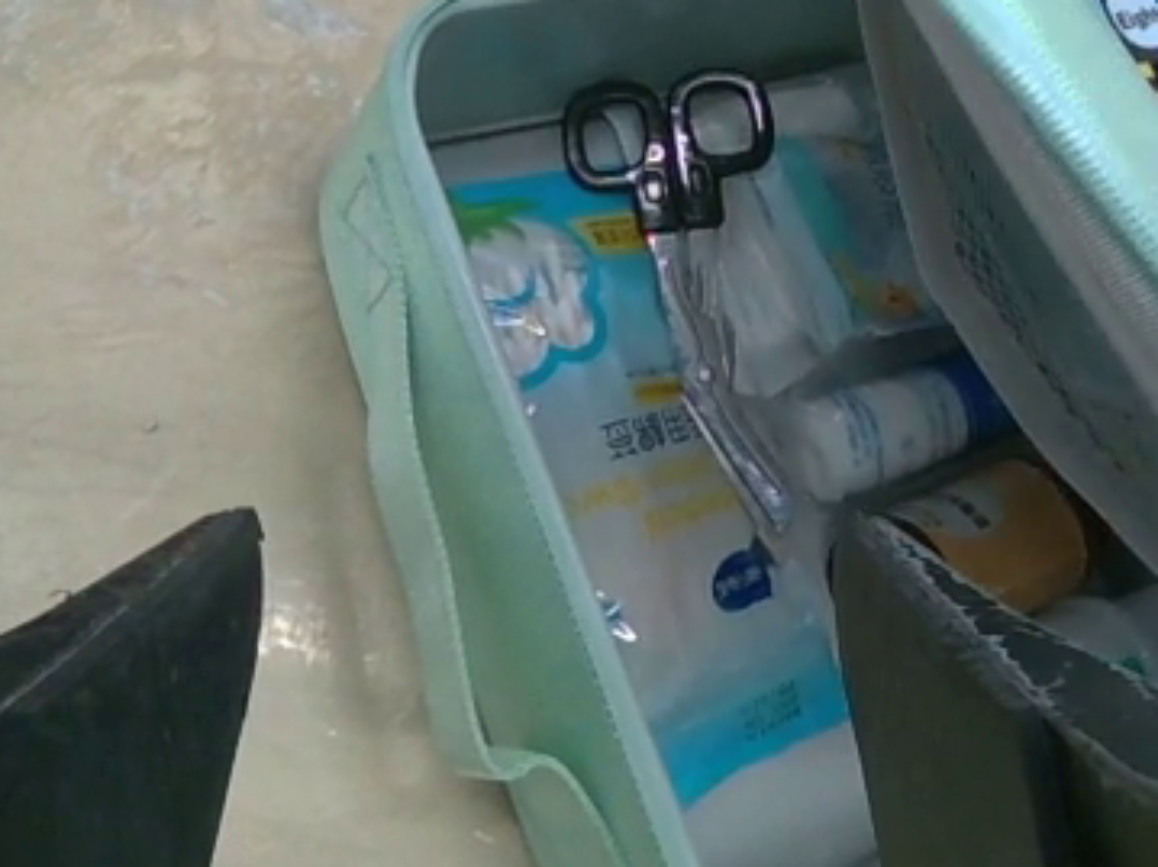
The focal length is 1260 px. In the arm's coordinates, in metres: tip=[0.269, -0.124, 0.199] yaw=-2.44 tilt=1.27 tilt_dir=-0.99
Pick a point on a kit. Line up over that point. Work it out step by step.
Kit: at (640, 388)
Where the gripper would land: (294, 713)
Error right in the image: about 0.083 m
Error up in the image: about 0.089 m
Image right, in the arm's axes = (cos(yaw), sin(yaw)) = (cos(-2.44), sin(-2.44)) = (-0.764, -0.645)
Image up, in the arm's axes = (-sin(yaw), cos(yaw)) = (0.645, -0.764)
Move = error right * image right + error up * image up = 0.083 * (-0.764, -0.645) + 0.089 * (0.645, -0.764) = (-0.006, -0.122) m
Goal = tip + move = (0.269, -0.124) + (-0.006, -0.122) = (0.263, -0.246) m
Distance to move = sqrt((-0.006)^2 + (-0.122)^2) = 0.122 m
Lined up already (within 0.02 m)? 0.122 >= 0.02, so no
